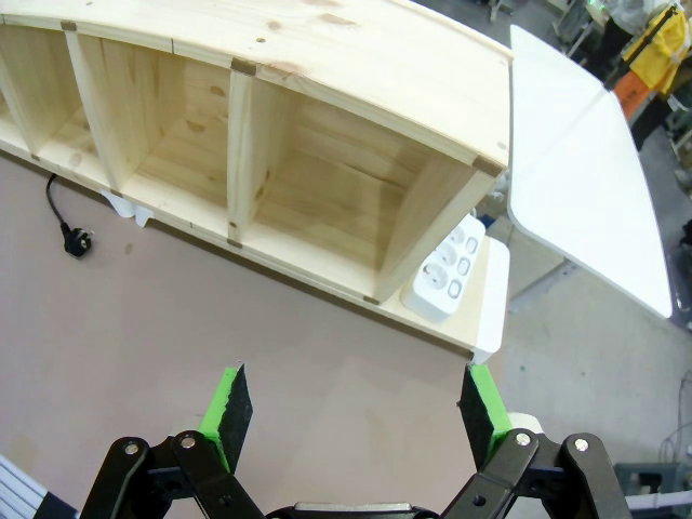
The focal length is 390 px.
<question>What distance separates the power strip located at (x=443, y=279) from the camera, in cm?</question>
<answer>50.6 centimeters</answer>
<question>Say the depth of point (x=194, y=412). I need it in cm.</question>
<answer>43.6 centimeters</answer>
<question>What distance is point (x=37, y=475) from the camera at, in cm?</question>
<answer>33.1 centimeters</answer>
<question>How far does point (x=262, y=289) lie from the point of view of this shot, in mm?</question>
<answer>532 millimeters</answer>
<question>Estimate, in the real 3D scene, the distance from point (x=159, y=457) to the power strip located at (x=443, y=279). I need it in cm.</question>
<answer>45.5 centimeters</answer>
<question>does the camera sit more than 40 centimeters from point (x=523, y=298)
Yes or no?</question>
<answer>Yes</answer>
